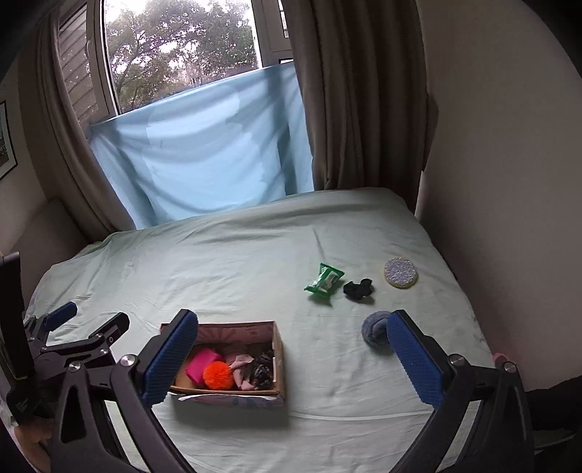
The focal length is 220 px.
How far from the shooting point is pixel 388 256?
0.614m

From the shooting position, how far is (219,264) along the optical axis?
700mm

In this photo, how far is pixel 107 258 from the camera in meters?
0.818

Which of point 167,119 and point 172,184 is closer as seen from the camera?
point 167,119

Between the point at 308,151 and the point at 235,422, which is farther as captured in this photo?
the point at 308,151

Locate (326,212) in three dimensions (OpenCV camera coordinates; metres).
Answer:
(0.126, -0.121, 0.786)

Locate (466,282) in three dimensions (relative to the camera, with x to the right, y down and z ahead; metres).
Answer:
(0.651, 0.134, 0.638)

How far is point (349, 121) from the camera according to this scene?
2.402ft

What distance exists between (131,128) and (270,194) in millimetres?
839

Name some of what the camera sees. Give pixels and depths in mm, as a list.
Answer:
- green packet (324, 281): 550 mm
- orange pom-pom (217, 375): 384 mm
- grey-blue fluffy ball (374, 330): 411 mm
- black scrunchie (358, 289): 533 mm
- cardboard box (278, 358): 394 mm

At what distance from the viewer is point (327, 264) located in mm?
594

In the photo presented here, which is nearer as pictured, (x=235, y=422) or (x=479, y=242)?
(x=235, y=422)

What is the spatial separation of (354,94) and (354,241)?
1.801 feet

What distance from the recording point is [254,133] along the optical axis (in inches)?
35.49

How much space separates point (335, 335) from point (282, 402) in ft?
0.634

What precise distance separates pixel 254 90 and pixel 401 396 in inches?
44.30

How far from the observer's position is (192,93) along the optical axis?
745mm

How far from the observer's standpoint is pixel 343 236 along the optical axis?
70.5 cm
